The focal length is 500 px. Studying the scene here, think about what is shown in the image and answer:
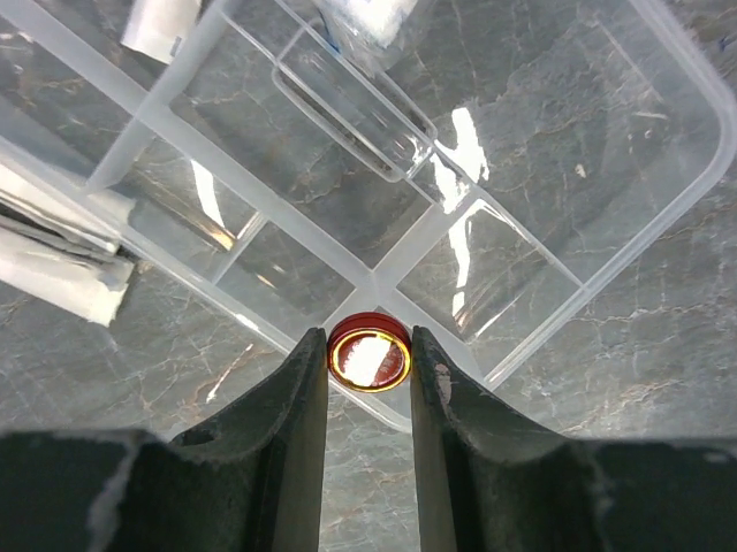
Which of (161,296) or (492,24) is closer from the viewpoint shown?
(492,24)

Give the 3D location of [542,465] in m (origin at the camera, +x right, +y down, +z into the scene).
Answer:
(0.014, 0.015, 0.039)

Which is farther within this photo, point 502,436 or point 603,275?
point 603,275

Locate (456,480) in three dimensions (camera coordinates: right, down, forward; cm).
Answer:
(1.1, 2.5, 6.0)

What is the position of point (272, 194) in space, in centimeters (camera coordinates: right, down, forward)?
(-3.4, -2.8, 17.5)

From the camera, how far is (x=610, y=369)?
0.21m

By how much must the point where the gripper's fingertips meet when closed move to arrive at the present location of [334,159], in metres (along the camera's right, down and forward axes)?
(-0.012, -0.059, 0.023)

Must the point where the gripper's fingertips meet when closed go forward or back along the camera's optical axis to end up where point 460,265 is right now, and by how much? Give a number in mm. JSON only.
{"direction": "forward", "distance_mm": 41}

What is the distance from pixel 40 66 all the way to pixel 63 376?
114 millimetres

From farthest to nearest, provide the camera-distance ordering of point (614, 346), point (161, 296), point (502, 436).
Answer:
point (614, 346), point (161, 296), point (502, 436)

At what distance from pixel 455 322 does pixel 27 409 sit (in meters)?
0.17

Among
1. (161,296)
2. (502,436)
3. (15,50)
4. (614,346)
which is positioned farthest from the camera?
(614,346)

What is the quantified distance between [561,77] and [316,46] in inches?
3.25

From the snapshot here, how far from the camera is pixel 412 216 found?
181 mm

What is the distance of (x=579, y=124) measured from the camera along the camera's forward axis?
173 mm

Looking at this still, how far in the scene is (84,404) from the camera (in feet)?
0.66

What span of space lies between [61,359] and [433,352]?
15.4 cm

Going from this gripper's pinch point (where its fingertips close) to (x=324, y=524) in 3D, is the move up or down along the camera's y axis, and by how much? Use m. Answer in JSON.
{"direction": "down", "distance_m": 0.100}

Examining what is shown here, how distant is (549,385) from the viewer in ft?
0.70

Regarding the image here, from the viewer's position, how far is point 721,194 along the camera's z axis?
0.19 meters

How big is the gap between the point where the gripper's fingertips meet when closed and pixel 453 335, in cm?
6.3

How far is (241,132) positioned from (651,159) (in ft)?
0.48

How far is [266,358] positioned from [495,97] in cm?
13.0

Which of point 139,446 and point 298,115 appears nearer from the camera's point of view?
point 139,446

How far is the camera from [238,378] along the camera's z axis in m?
0.20

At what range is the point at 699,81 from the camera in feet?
0.56

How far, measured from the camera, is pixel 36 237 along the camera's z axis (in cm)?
16.8
